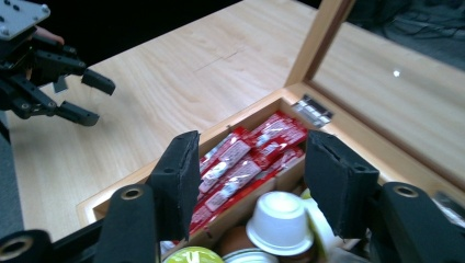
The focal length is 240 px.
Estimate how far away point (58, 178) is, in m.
0.302
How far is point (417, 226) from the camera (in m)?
0.053
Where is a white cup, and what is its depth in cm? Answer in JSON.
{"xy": [278, 231], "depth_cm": 17.7}
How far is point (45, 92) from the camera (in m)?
0.411
